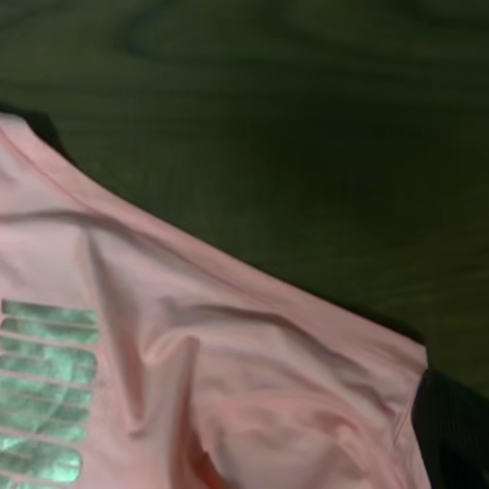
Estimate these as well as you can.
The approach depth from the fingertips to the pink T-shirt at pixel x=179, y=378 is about 121 millimeters.
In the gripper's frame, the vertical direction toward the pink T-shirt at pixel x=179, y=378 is down.
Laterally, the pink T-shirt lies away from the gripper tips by 10 millimeters left.
